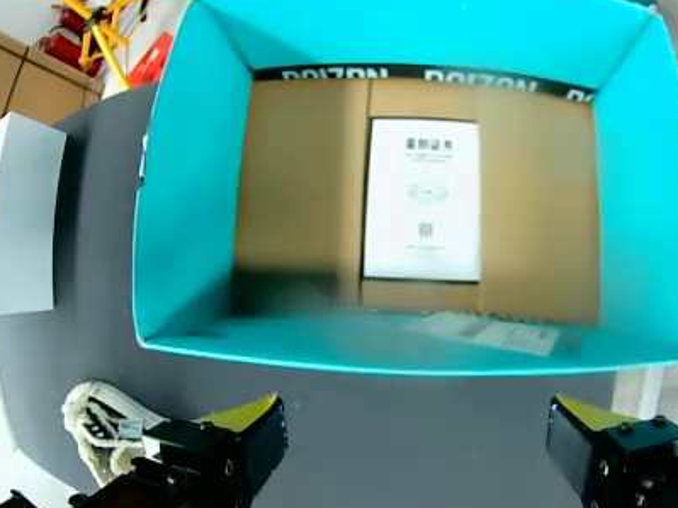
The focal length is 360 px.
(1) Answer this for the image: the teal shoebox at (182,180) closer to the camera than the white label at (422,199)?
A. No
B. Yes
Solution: B. Yes
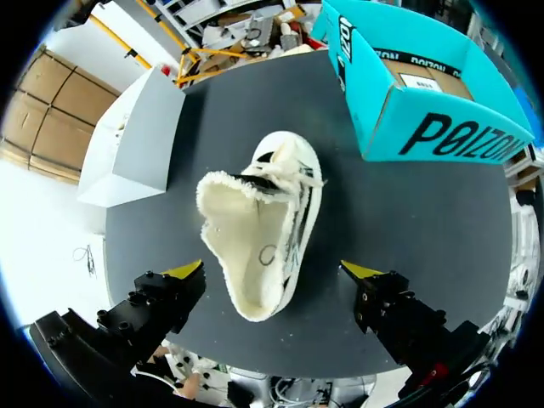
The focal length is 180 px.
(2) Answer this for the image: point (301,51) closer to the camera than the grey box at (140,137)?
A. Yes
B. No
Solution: B. No
